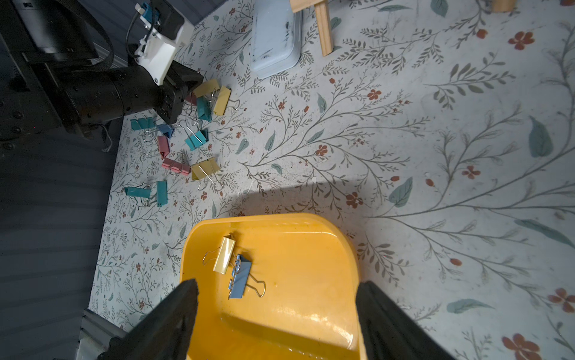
The sideways and vertical offset from the gripper's axis to the yellow clip at [224, 94] is 112 millimeters left and 44 millimeters up.
The approach-axis offset between the TCP and the yellow clip at [224, 94] is 368 millimeters.
